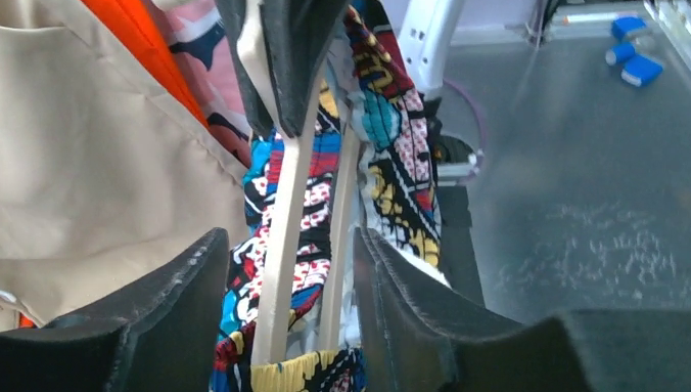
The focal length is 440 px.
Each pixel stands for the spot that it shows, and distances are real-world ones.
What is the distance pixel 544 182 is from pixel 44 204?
0.591 meters

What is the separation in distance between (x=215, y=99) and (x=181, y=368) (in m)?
0.396

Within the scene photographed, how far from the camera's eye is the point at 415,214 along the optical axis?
1.008ft

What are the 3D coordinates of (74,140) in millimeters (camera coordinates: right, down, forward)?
(-221, -45, 342)

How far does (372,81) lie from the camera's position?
28.1 cm

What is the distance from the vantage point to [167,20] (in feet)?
1.243

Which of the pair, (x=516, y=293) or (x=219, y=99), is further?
(x=516, y=293)

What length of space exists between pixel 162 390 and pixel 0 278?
1.567 ft

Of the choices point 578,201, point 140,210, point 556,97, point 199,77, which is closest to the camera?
point 199,77

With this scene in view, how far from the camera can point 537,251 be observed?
0.567 metres

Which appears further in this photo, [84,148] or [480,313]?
[84,148]

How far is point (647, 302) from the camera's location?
52.6cm

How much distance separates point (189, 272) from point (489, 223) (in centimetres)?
54.1

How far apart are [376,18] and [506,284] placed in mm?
371

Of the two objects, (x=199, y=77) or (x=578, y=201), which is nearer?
(x=199, y=77)

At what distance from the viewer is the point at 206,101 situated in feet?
1.488

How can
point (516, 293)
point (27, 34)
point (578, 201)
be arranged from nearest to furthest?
point (27, 34) < point (516, 293) < point (578, 201)

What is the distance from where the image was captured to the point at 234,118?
1.516ft

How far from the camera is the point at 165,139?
0.401 meters

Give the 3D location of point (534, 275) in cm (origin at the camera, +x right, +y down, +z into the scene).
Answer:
(22.6, 9.5, 54.9)

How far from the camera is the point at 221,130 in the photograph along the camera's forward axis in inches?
19.59

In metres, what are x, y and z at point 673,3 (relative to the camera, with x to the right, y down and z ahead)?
(0.596, -0.351, 0.830)

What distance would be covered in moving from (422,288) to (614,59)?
79.9cm
